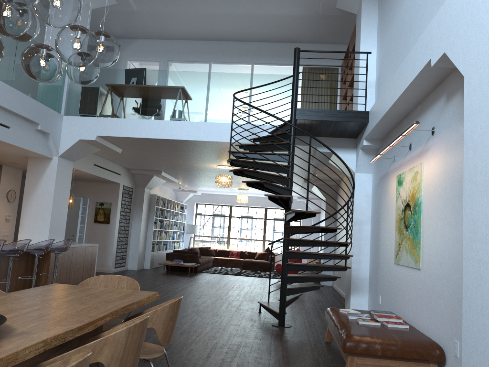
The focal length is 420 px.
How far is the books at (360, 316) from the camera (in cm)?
484.6
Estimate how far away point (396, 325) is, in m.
4.507
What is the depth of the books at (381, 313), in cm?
516.7
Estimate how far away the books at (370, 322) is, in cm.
457.8
